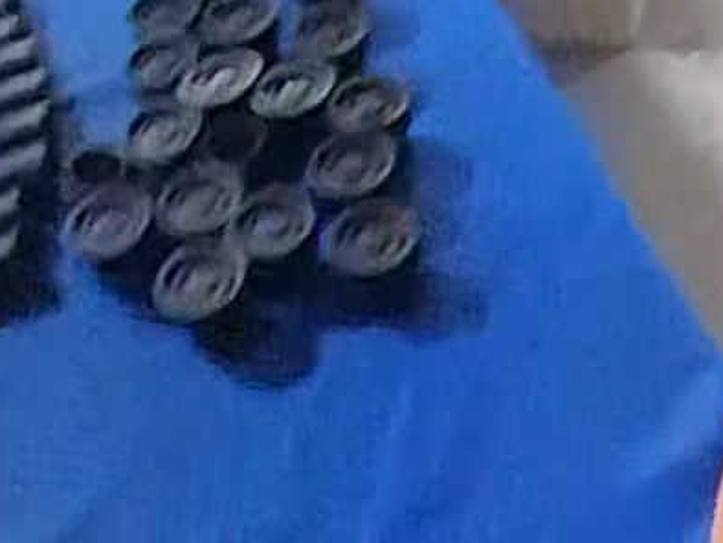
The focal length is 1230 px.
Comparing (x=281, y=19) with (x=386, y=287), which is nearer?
(x=386, y=287)

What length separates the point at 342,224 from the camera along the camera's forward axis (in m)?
0.481

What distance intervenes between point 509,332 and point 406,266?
0.154 ft

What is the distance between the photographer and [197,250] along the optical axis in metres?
0.483

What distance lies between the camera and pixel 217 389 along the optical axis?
0.475 meters

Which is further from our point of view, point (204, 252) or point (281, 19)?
point (281, 19)

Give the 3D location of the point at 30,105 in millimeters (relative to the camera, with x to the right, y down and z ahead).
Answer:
(-145, -72, 547)

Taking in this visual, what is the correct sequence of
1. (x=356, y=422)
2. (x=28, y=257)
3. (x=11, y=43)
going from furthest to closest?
1. (x=11, y=43)
2. (x=28, y=257)
3. (x=356, y=422)

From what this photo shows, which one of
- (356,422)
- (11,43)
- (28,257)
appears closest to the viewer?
(356,422)

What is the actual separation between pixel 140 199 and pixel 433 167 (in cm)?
12.0

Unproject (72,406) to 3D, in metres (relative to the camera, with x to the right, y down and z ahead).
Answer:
(-0.114, 0.053, 0.487)

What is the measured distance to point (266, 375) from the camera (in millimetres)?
474

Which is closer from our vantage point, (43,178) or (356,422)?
(356,422)

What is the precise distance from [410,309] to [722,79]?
3.604ft

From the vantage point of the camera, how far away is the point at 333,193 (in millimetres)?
492

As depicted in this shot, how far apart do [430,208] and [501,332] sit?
0.063 meters

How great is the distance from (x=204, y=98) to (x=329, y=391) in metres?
0.150

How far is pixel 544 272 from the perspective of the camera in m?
0.480

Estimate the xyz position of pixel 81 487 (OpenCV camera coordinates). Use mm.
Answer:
(-106, 82, 466)

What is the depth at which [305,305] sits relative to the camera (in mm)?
471

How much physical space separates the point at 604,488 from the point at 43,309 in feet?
0.786

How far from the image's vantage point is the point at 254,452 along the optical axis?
456 mm

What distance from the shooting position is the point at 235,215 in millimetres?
486
